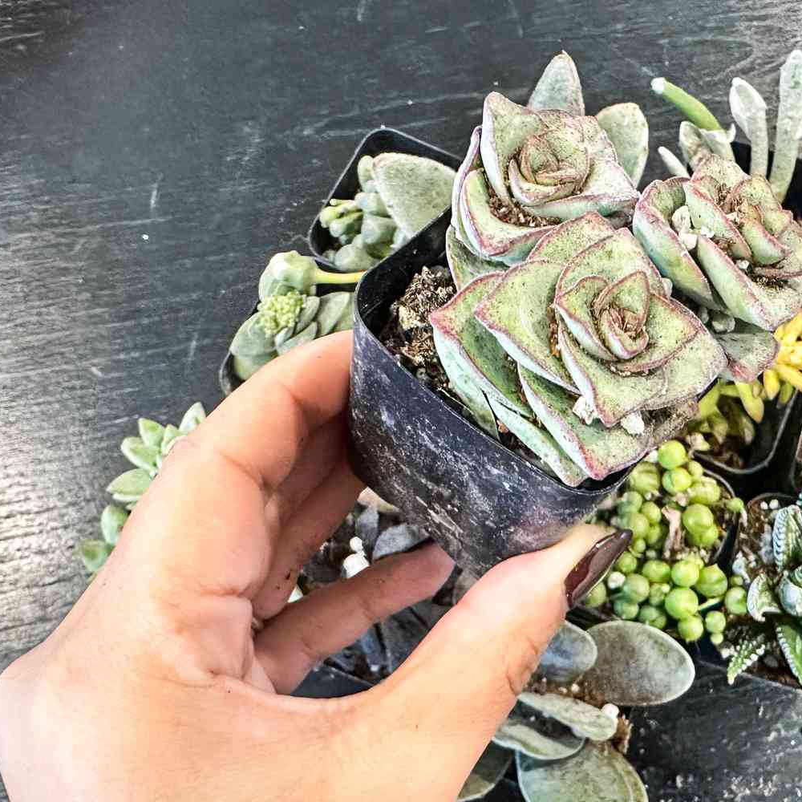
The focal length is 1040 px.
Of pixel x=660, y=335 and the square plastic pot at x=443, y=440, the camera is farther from the square plastic pot at x=443, y=440.
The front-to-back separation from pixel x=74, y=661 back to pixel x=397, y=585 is 68 mm.
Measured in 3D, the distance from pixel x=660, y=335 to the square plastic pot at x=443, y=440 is 47 mm.
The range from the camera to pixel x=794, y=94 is 258 mm.
